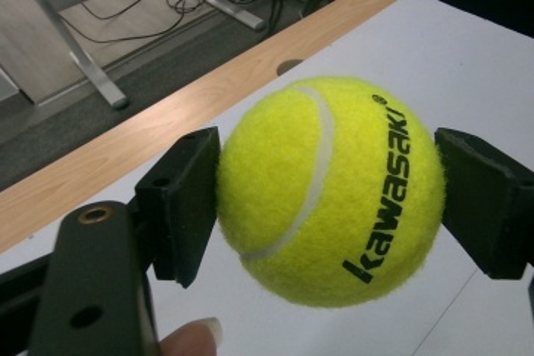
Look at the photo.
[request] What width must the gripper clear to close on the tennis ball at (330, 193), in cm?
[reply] ~6.7 cm
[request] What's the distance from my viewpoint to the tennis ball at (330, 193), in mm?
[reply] ~81 mm
